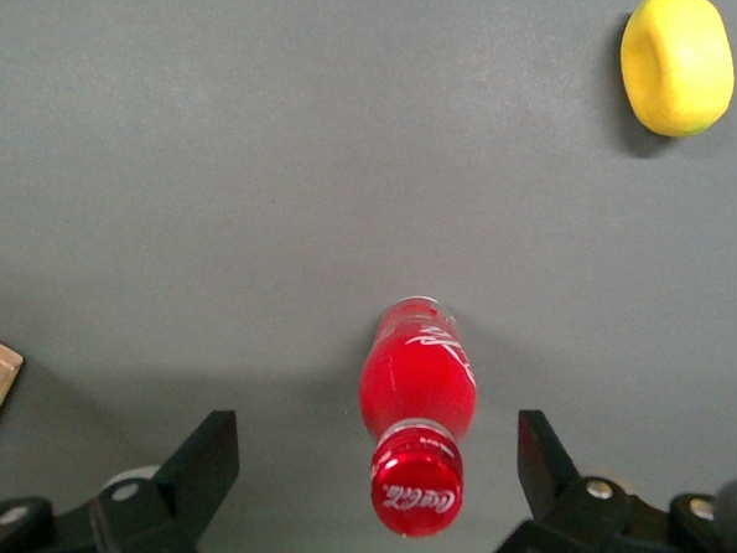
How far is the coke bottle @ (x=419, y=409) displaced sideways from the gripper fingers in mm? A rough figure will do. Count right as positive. 16
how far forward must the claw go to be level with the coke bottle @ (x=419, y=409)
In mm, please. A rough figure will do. 24
